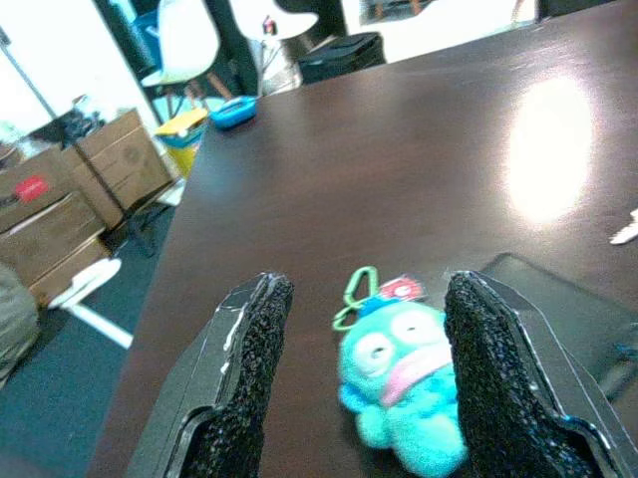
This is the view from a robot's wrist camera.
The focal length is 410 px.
| camera-to-green clip at pixel (351, 297) distance | 28.9 centimetres |
| the point at (511, 277) compared to the point at (196, 296), nearer | the point at (511, 277) |
| farther from camera (the point at (7, 350) vs the point at (609, 218)) | the point at (7, 350) |
| the point at (528, 86) distance from viewpoint | 46.5 centimetres |
